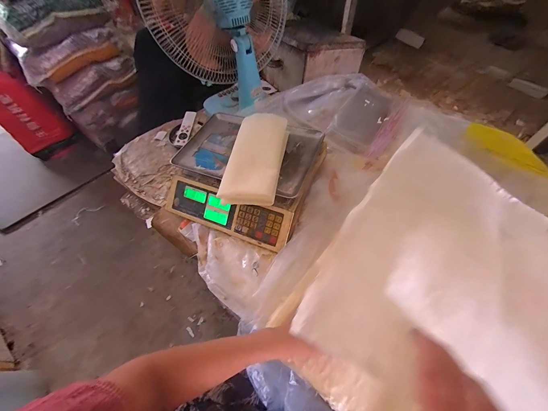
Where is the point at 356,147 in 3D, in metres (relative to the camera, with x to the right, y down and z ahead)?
(0.246, -0.172, 0.707)

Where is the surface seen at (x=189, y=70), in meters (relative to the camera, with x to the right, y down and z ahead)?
(-0.273, -0.436, 0.768)

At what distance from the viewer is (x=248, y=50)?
0.667 metres

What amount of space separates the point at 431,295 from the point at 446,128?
65.7cm

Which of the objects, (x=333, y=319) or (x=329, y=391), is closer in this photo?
(x=333, y=319)

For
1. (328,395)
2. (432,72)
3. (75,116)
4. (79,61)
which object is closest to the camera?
(328,395)

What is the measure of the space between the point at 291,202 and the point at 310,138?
7.60 inches

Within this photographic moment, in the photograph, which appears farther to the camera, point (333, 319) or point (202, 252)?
point (202, 252)

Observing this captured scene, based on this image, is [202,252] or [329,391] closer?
[329,391]

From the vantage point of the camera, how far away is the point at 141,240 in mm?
1159

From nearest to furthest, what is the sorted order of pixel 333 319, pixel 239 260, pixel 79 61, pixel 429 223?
pixel 333 319
pixel 429 223
pixel 239 260
pixel 79 61

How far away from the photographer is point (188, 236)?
0.601 m

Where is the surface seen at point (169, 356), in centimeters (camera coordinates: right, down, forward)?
(-14.7, 21.3, 33.3)

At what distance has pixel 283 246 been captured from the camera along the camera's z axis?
0.519 meters

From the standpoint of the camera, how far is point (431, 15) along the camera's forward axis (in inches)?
40.38

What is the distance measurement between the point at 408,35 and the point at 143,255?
1.625 metres

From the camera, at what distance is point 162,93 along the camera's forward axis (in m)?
1.202

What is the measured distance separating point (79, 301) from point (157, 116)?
3.150ft

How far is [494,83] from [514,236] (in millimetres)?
819

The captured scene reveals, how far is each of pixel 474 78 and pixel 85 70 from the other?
5.774ft

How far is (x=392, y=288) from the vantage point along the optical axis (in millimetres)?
259

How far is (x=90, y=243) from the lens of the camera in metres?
1.189

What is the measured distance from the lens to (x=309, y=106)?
2.753 ft
